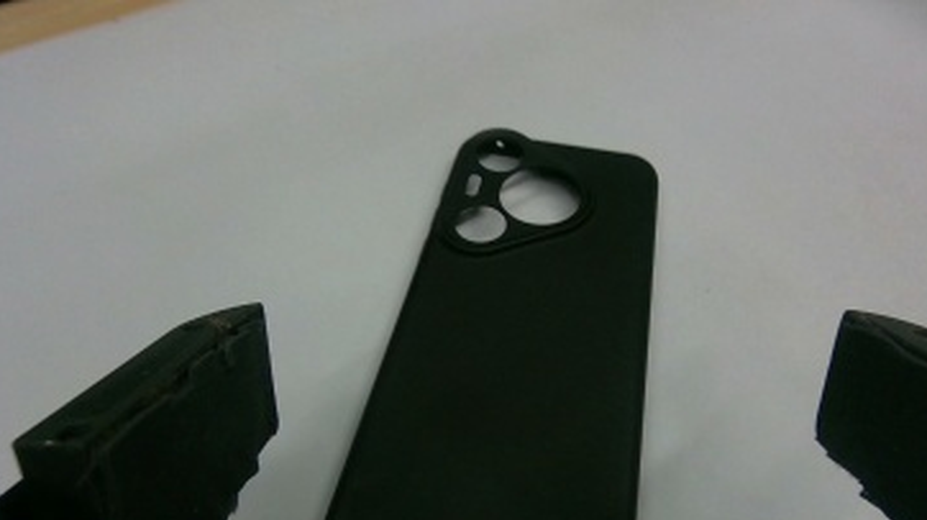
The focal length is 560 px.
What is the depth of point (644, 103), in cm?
24.6
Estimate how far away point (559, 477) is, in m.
0.145
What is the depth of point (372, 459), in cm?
14.7
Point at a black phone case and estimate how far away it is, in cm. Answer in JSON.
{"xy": [485, 505], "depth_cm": 14.1}
